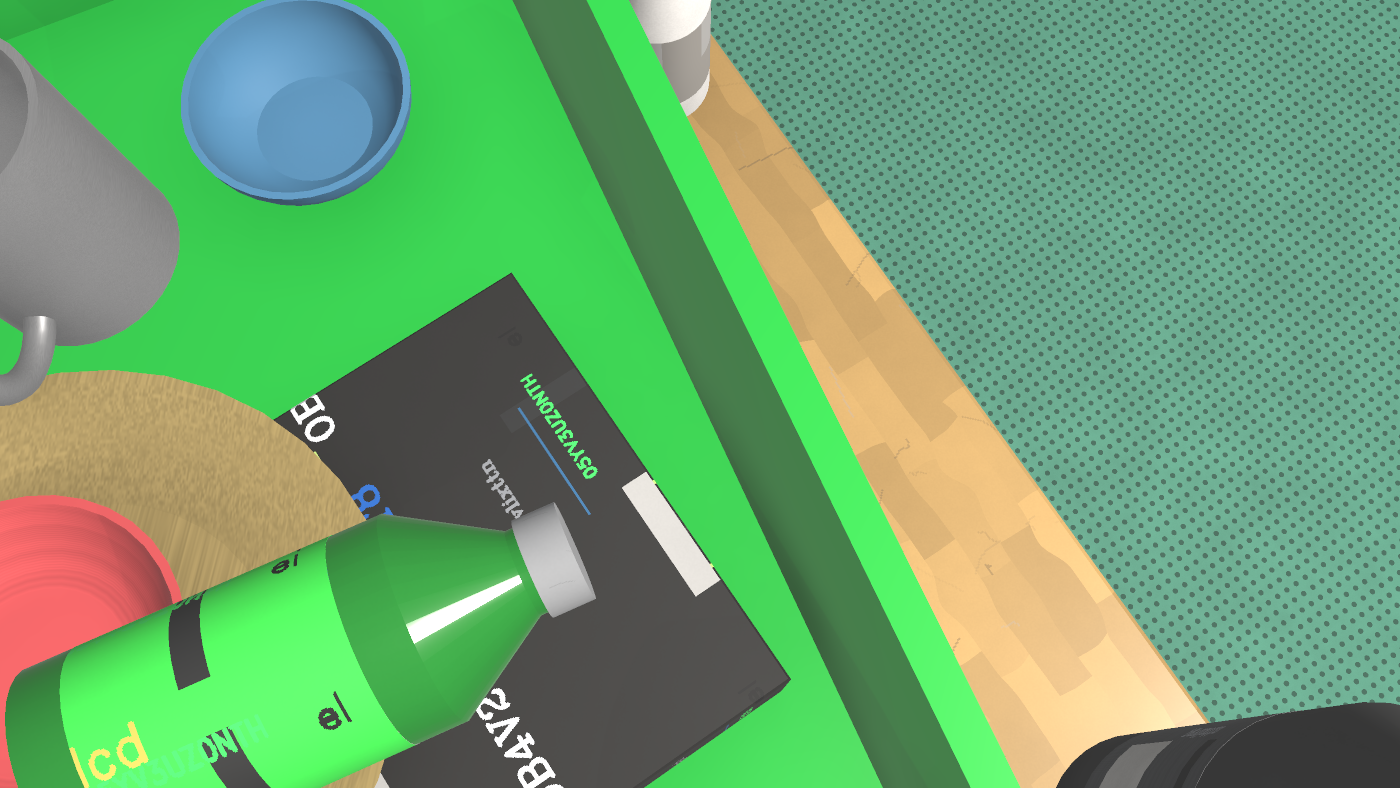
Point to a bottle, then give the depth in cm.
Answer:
(298, 661), 35.0 cm

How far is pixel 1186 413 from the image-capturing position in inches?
50.76

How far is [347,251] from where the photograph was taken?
57.0 cm

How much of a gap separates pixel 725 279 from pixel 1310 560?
1040 mm

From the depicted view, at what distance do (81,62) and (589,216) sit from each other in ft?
0.77

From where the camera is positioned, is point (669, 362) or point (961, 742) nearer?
point (961, 742)

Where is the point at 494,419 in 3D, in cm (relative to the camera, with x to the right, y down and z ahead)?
(-7.4, 0.9, 48.9)

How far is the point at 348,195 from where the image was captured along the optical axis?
0.58 metres

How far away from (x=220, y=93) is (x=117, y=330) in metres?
0.14

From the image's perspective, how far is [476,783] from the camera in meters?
0.45

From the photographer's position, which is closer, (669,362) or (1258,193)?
(669,362)

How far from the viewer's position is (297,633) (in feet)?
1.16

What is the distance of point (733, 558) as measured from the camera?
535 millimetres

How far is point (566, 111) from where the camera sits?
58.3 cm

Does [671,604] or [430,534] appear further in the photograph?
[671,604]

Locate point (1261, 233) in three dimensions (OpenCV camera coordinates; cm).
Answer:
(55.4, -15.8, 134.2)

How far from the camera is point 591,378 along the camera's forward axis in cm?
55.5

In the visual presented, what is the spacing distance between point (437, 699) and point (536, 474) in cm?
13.5
